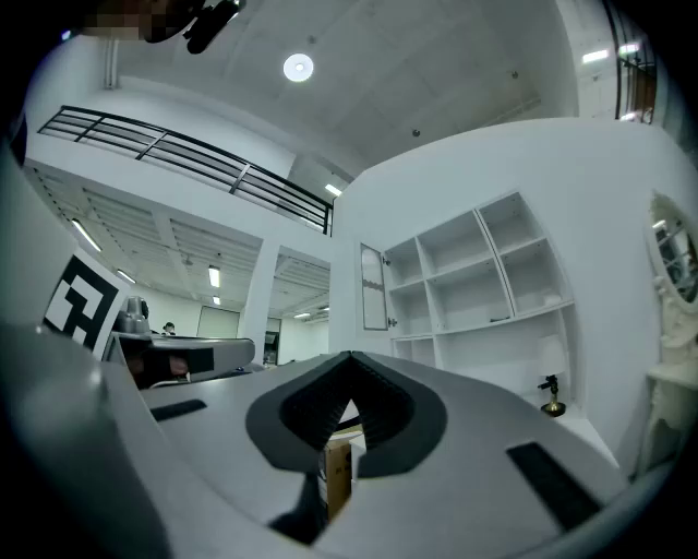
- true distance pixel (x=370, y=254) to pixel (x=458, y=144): 4.9ft
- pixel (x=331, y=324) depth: 6.6ft
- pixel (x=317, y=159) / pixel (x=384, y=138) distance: 6.7ft
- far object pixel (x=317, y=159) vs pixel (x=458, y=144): pixel (x=317, y=159)
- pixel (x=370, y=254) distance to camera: 3.7ft
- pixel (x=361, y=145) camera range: 13.4ft
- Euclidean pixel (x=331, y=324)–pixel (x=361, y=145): 15.9ft
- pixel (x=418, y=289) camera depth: 3.6ft
